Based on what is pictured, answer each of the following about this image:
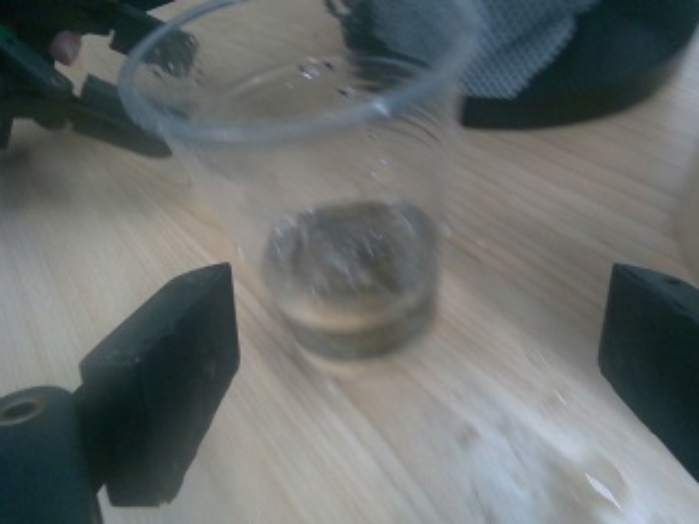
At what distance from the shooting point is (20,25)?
0.218 meters

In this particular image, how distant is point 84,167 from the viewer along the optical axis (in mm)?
263

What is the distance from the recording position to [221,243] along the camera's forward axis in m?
0.205

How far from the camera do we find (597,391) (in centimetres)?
13.9

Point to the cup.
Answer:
(341, 186)

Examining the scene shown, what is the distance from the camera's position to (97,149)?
0.897 feet

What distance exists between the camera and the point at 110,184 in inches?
9.73

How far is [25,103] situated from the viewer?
0.182m

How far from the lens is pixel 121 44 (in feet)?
0.829

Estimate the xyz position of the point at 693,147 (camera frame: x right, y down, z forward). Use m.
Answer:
(0.154, -0.052, 0.203)

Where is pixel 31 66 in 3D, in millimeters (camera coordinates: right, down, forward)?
(-117, -72, 181)
